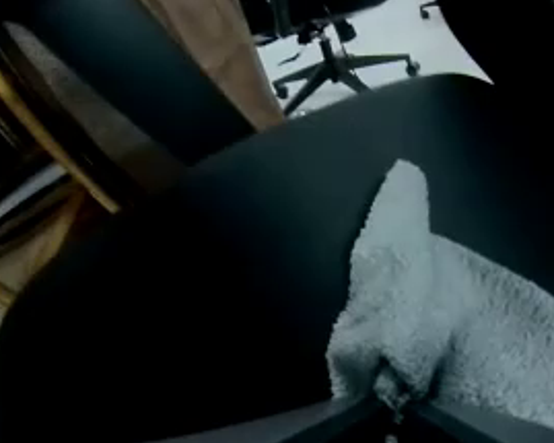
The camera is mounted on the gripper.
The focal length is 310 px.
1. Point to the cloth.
(505,338)
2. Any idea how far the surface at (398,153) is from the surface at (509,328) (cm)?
11.2
